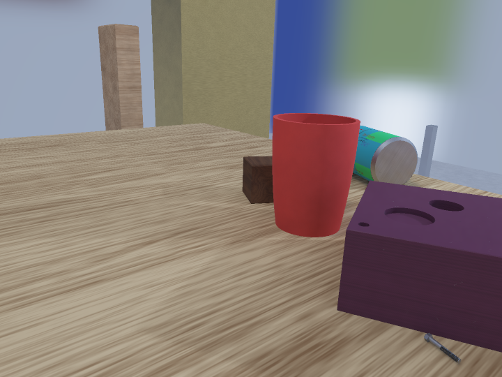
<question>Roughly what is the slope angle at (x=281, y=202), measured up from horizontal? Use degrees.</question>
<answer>84 degrees</answer>
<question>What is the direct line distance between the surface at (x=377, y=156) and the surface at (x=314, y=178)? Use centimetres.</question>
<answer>20 cm</answer>
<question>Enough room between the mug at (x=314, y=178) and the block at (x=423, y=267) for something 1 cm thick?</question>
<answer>Yes</answer>
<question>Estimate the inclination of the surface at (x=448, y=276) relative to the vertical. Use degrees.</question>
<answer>0 degrees</answer>
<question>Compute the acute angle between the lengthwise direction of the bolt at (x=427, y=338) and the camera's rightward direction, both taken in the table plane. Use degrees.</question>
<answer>65 degrees</answer>
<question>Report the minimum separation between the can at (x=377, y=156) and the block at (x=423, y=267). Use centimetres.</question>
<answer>17 cm</answer>
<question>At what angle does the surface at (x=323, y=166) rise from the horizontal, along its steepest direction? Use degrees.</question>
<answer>87 degrees</answer>
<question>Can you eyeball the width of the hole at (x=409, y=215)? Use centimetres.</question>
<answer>3 cm</answer>
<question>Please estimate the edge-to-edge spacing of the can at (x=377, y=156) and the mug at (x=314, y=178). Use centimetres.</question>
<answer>9 cm</answer>
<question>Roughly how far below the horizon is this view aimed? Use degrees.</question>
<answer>17 degrees</answer>
